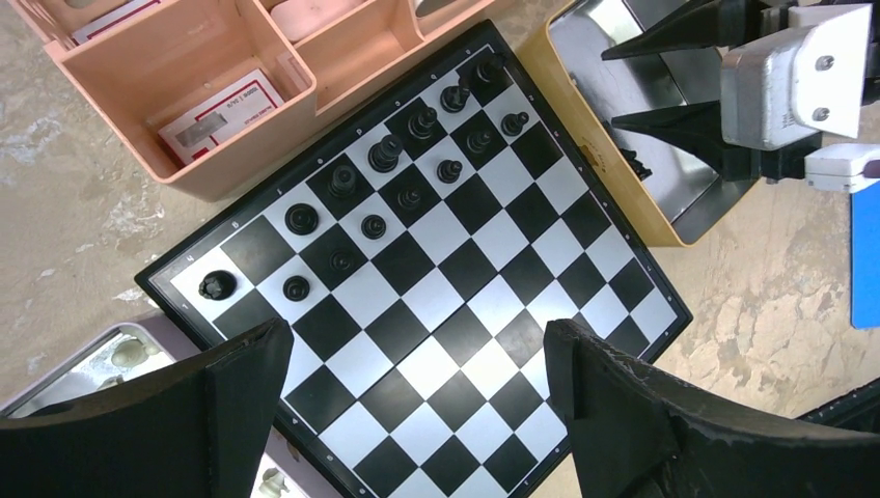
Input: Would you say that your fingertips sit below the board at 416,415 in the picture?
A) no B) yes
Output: A)
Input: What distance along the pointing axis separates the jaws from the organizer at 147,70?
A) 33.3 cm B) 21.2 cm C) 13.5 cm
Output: C)
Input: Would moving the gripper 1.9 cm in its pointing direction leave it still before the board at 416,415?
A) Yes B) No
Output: A)
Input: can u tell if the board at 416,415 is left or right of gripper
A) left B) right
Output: A)
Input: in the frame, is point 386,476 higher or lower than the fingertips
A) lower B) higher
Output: A)
